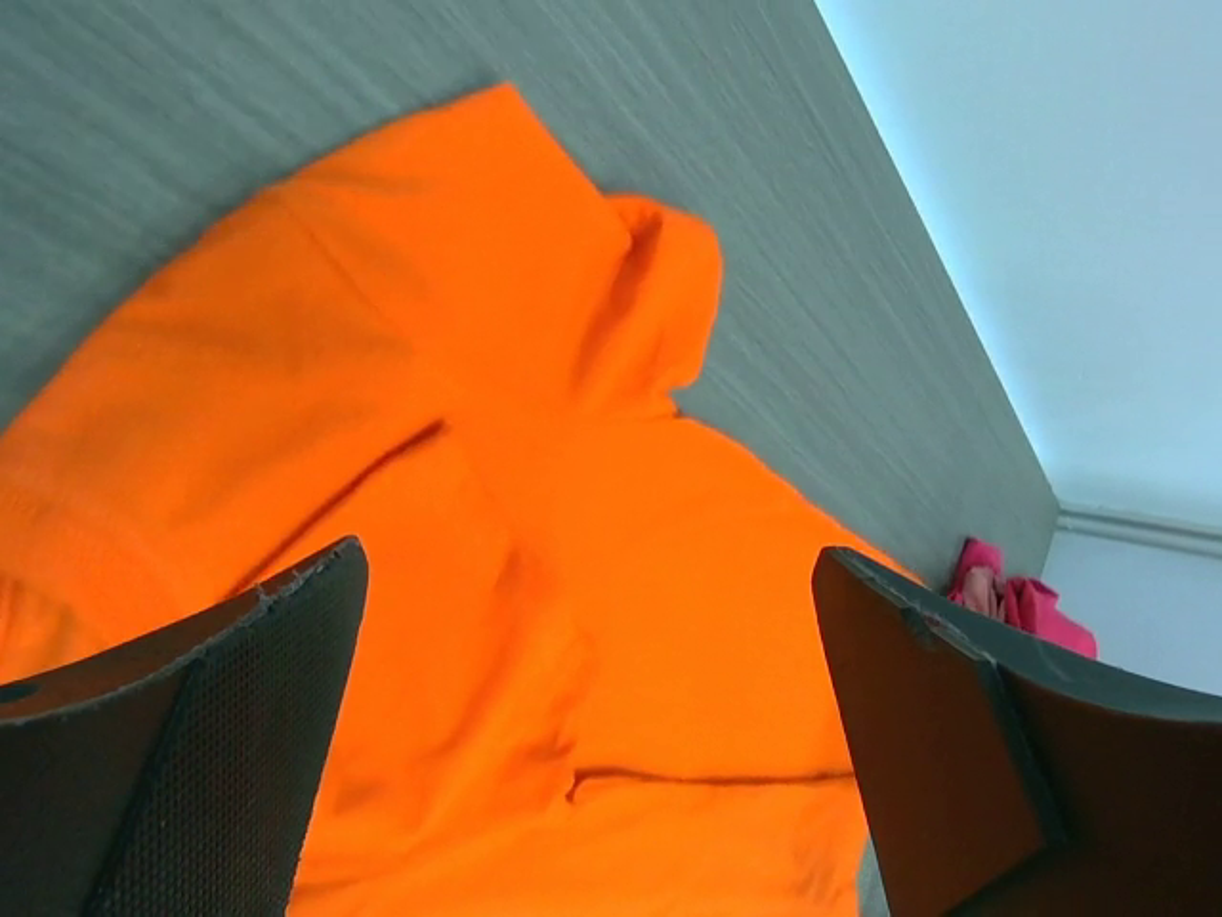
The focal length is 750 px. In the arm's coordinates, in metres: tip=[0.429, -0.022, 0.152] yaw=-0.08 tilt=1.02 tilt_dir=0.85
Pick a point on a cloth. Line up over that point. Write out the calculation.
Cloth: pixel (426, 348)
Going straight down, the gripper lands at: (313, 482)
Gap right in the image ~ 0.041 m
Gap up in the image ~ 0.043 m
Image right, in the arm's axes = (cos(yaw), sin(yaw)) = (cos(-0.08), sin(-0.08)) = (0.997, -0.080)
Image up, in the arm's axes = (-sin(yaw), cos(yaw)) = (0.080, 0.997)
Move = gap right * image right + gap up * image up = 0.041 * (0.997, -0.080) + 0.043 * (0.080, 0.997) = (0.044, 0.040) m
New position = tip + move = (0.429, -0.022) + (0.044, 0.040) = (0.473, 0.018) m
Length of the move = sqrt(0.044**2 + 0.040**2) = 0.059 m
Lined up before moving (within 0.02 m)? 0.059 >= 0.02, so no
